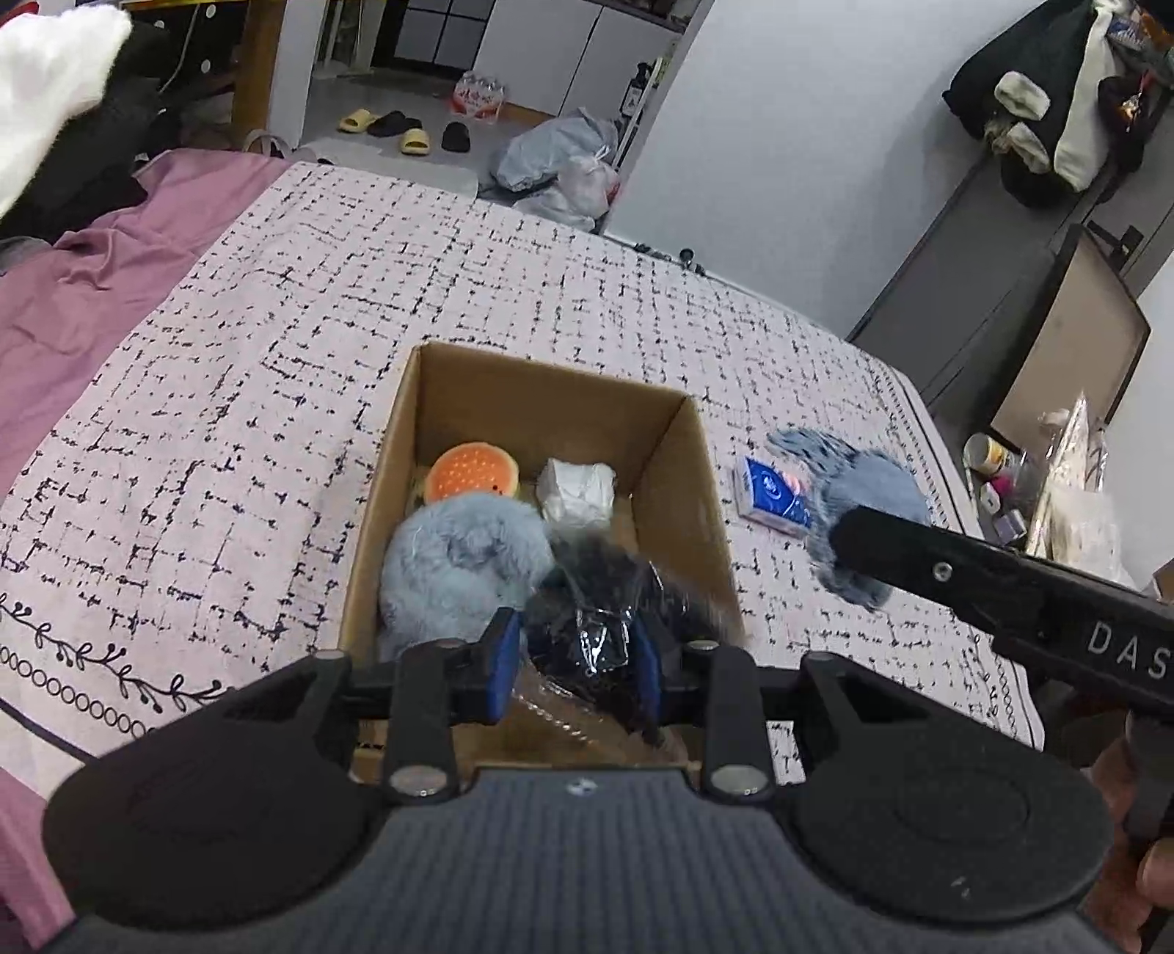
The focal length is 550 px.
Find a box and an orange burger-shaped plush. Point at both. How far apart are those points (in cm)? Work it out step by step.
Box: at (540, 412), depth ≈ 30.1 cm
Orange burger-shaped plush: at (478, 465), depth ≈ 29.7 cm
Gap in the image plane ≈ 4.5 cm
Depth gap = 30.1 - 29.7 = 0.4 cm
Distance = √(gap in the image plane² + depth gap²) = √(4.5² + 0.4²) = 4.5 cm
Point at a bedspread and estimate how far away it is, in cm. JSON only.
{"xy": [181, 525], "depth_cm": 23.9}
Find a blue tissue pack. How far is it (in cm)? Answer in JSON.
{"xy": [768, 498], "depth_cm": 40.8}
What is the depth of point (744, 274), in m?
1.574
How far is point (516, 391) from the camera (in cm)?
29.0
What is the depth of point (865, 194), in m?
1.283
